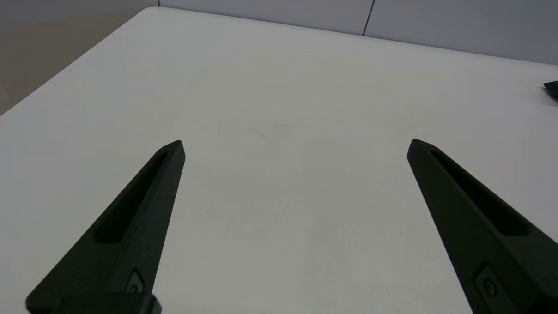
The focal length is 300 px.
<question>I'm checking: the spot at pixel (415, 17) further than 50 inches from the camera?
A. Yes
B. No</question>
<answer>B</answer>
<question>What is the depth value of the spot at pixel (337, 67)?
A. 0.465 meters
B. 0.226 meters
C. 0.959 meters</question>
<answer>A</answer>
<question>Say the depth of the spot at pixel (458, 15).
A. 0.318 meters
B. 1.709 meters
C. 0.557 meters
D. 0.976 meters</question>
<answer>C</answer>
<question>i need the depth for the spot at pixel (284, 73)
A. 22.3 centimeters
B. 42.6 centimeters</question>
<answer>B</answer>
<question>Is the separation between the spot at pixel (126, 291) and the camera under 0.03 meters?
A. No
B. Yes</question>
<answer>A</answer>
